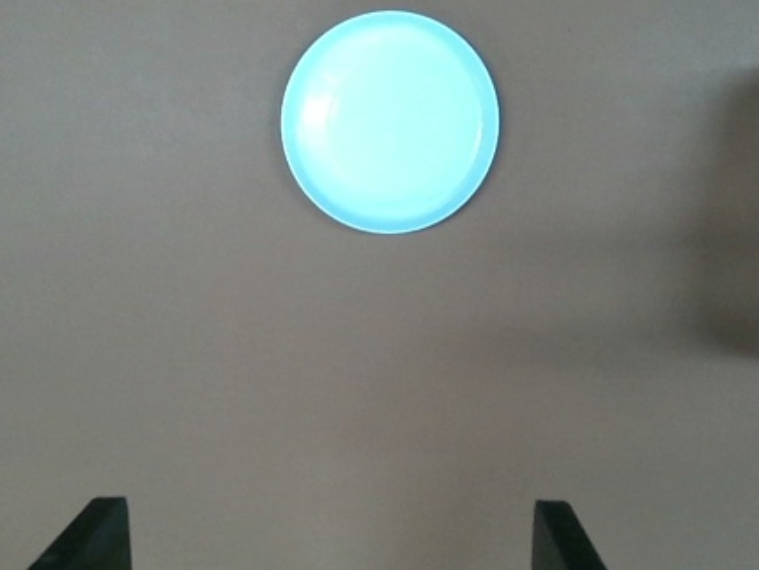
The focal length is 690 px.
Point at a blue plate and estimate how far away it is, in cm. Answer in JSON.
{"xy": [390, 108], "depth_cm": 59.1}
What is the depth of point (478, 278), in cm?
62.0
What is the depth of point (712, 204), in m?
0.599
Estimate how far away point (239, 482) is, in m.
0.664
